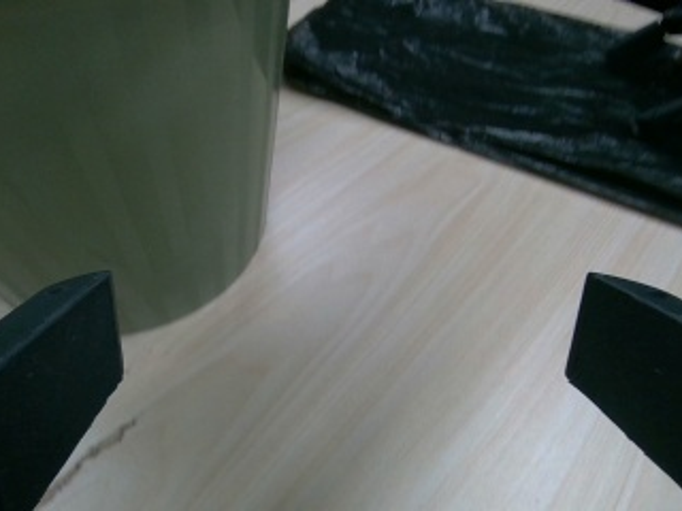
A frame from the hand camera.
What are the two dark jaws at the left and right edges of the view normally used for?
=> Gripping and holding objects
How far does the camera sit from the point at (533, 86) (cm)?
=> Approx. 39 centimetres.
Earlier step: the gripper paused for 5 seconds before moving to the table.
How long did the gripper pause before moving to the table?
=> The gripper paused for 5 seconds.
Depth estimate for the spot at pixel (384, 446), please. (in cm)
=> Approx. 21 centimetres.
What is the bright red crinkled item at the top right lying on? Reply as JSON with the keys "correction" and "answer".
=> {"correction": "The crinkled item is black, not bright red.", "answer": "It is lying on a light wood-grain surface."}
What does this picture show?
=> A gripper's two dark jaws are over a light wood-grain surface, with a grey-green rounded container on the left and a shiny black crinkled item at the back.
